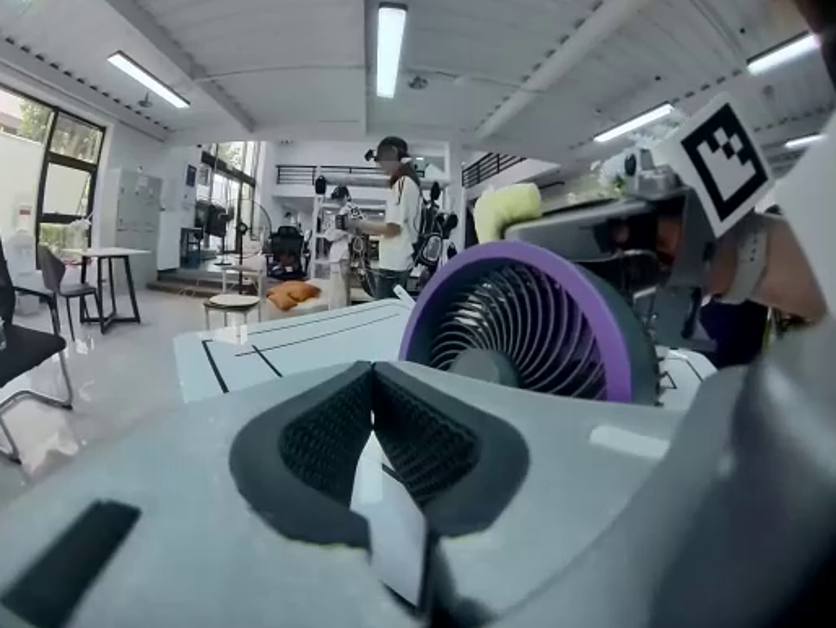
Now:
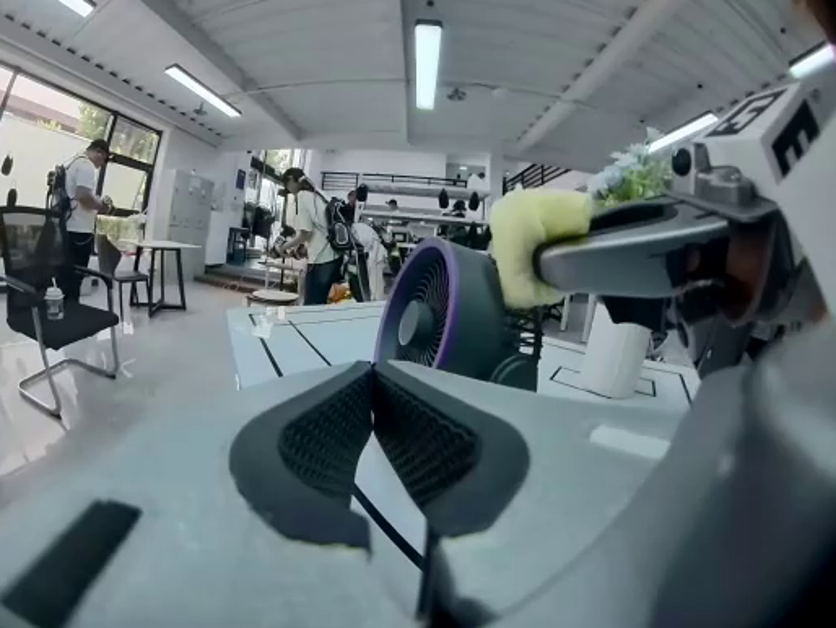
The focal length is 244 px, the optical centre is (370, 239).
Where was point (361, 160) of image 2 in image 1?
[318, 151]
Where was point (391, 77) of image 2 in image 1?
[350, 63]
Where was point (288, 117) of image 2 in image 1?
[240, 108]
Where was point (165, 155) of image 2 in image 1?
[109, 153]
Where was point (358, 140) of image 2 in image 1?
[315, 131]
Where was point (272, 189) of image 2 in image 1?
[225, 185]
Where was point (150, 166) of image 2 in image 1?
[94, 166]
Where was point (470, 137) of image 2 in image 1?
[429, 126]
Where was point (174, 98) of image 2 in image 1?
[118, 90]
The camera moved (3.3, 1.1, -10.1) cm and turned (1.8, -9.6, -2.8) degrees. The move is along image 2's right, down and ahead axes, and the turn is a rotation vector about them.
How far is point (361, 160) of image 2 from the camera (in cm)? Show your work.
Match in image 1: (318, 151)
Lens distortion: small
Without the rotation = (318, 151) rotated by (-1.8, 9.6, 2.8) degrees = (364, 160)
Parallax in x = 364 - 361 = 3 px, too small to triangulate
Depth by eye ≈ 511.1 cm
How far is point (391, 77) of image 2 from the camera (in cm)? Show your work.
Match in image 1: (350, 63)
Lens distortion: too large to triangulate
Depth by eye ≈ 252.0 cm
